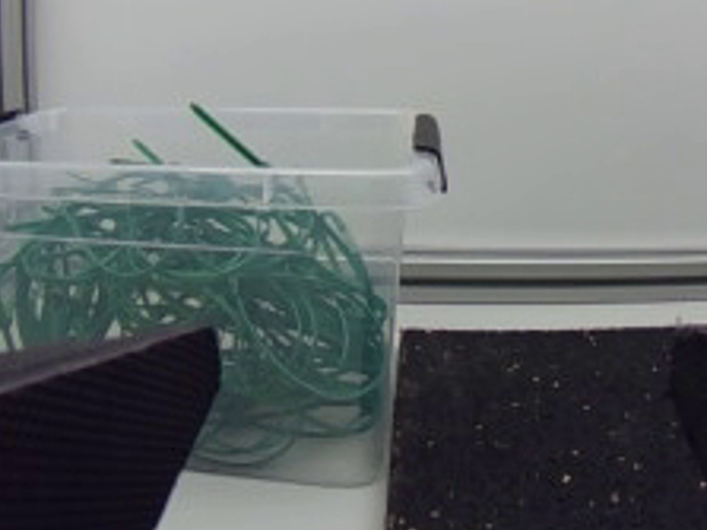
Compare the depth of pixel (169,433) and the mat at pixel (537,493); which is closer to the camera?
pixel (169,433)
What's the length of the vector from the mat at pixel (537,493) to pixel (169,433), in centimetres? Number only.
28.8
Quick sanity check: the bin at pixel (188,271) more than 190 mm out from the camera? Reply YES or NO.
YES
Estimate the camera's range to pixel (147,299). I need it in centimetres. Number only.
34.0
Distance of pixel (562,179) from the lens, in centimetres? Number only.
61.6
